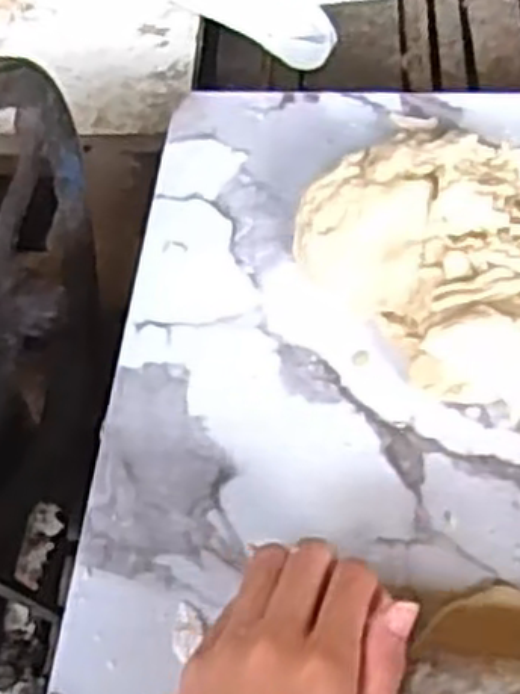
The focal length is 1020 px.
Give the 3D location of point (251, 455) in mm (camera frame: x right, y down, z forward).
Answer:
(-4, 51, 494)

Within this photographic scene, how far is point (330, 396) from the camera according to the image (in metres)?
0.507

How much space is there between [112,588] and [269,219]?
8.53 inches

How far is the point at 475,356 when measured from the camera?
1.505ft

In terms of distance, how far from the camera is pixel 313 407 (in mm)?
505

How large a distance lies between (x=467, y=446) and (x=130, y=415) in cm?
16.3

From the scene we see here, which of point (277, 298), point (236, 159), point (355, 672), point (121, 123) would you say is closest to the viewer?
point (355, 672)

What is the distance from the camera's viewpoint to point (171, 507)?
48.3 cm

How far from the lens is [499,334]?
451mm

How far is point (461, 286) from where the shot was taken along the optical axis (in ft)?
1.556

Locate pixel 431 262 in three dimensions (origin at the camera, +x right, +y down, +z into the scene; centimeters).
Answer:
(8.2, -4.1, 48.9)

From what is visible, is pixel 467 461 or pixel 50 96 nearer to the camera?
pixel 467 461

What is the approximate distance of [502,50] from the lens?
3.835 ft

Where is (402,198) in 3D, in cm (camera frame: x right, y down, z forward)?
(7.1, -7.4, 50.6)

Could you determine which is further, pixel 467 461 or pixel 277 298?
pixel 277 298

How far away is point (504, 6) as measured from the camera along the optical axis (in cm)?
120.9

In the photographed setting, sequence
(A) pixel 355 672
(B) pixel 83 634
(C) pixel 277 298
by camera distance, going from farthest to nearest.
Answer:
(C) pixel 277 298
(B) pixel 83 634
(A) pixel 355 672

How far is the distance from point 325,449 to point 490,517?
8.0cm

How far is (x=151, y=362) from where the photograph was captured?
1.726 ft

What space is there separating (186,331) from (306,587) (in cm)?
17.7

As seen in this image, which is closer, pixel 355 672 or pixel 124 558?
pixel 355 672

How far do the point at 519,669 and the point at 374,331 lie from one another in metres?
0.180

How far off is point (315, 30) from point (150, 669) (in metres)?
0.629
